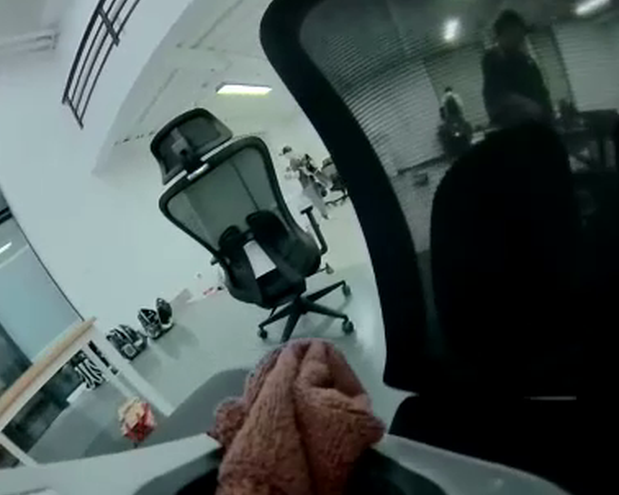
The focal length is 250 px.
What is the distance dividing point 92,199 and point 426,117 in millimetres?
3897

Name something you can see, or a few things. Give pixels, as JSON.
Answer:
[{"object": "reddish-pink cloth", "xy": [300, 433]}]

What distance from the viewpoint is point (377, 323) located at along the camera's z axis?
3.904 ft

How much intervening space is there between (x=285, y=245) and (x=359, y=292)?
0.684 metres

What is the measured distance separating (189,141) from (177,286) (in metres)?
3.107

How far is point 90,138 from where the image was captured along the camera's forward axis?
7.918ft

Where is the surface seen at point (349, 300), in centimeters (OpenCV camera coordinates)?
(25.4, 32.8, 151.1)

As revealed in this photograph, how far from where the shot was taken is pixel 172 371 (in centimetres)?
163.8

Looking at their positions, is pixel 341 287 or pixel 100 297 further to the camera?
pixel 100 297

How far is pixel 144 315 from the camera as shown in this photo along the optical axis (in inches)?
98.95

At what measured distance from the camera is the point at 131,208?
3109 mm

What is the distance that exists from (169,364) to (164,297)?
168.1cm

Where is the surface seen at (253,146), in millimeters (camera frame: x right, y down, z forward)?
(-205, -379, 905)

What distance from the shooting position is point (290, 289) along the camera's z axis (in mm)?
1119

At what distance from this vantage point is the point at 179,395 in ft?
4.260

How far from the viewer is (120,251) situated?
2.831 metres

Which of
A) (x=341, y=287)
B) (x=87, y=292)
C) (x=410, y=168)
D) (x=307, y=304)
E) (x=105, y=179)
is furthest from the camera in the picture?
(x=105, y=179)

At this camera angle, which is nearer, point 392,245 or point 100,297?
point 392,245
